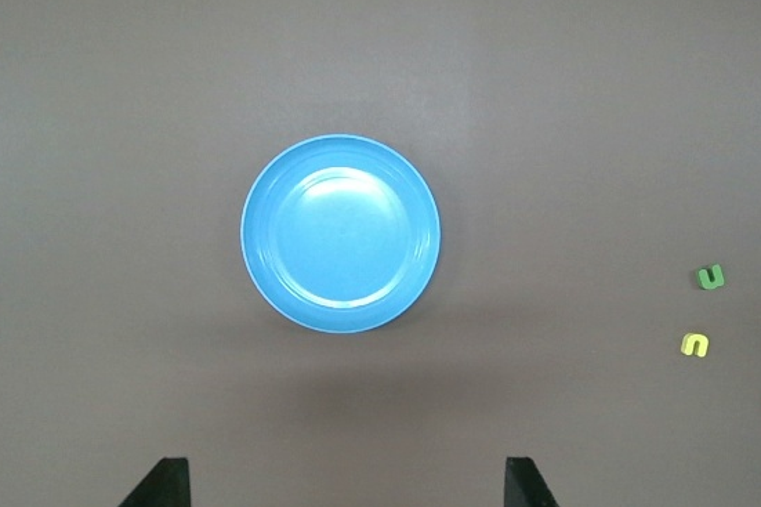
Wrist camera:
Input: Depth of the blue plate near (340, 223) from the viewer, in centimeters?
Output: 54.7 centimeters.
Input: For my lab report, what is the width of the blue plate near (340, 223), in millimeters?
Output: 197 millimeters.
